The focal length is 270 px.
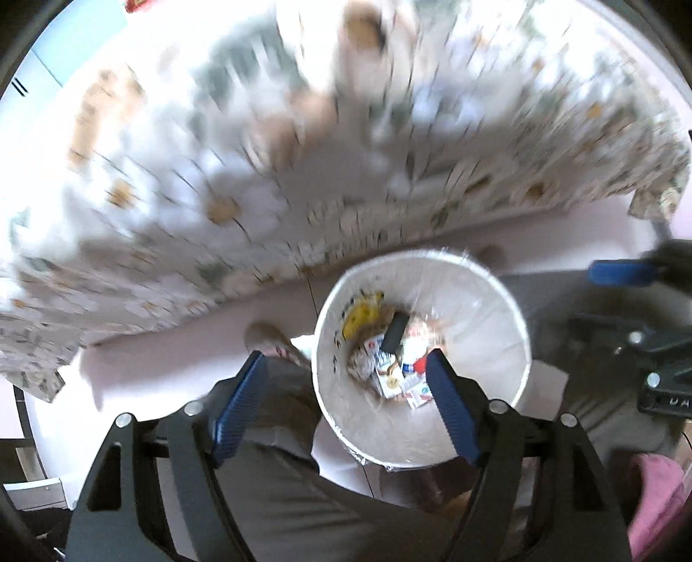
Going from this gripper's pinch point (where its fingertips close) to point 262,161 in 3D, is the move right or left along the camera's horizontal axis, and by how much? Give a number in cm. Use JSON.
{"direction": "left", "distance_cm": 4.6}

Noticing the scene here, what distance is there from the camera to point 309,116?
0.368ft

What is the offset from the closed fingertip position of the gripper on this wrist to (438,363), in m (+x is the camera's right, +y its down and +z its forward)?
(0.036, -0.004, -0.031)

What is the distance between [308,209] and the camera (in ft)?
0.590

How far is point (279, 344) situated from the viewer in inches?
20.49

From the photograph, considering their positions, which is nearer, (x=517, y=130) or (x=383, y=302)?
(x=517, y=130)

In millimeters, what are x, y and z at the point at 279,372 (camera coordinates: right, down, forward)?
(-110, 132, 390)

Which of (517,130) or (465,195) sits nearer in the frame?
(517,130)

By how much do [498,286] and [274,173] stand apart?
0.261m

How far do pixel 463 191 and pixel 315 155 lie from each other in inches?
5.66

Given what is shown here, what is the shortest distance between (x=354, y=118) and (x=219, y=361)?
23.31 inches

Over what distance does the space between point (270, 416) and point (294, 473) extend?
67mm

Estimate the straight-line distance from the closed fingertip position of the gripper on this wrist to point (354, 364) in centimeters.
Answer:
35.7

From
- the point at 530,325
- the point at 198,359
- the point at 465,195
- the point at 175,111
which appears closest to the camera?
the point at 175,111

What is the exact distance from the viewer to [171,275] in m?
0.191

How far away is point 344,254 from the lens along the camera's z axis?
0.962 feet

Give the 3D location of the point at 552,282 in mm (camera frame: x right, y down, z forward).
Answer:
(307, -8, 315)

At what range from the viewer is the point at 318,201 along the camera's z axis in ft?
0.577

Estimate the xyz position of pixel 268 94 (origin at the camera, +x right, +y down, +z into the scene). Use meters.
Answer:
(-0.040, -0.095, 0.100)

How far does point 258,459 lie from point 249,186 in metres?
0.185

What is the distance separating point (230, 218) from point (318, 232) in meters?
0.083

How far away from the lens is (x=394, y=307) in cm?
48.3

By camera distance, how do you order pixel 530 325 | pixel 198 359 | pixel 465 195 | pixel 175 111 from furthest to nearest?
pixel 198 359 > pixel 530 325 > pixel 465 195 > pixel 175 111

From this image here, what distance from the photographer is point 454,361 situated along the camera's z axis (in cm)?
46.0

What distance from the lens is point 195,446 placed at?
5.2 cm

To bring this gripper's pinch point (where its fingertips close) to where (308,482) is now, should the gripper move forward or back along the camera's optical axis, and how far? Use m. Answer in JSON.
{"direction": "forward", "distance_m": 0.028}

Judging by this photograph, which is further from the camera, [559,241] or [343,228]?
[559,241]
